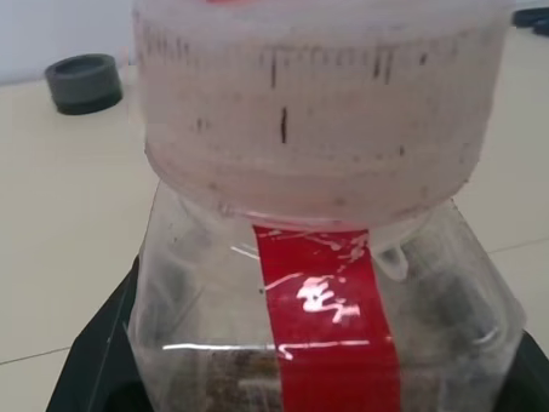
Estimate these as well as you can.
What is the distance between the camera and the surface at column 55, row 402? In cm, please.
5.9 cm.

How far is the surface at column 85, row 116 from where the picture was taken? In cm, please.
43.2 cm.

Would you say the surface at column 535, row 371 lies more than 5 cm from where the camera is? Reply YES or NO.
YES.

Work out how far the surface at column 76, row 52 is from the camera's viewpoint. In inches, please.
20.3 in.

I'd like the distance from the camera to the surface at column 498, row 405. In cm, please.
6.7 cm.

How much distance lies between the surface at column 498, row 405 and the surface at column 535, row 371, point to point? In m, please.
0.008 m.

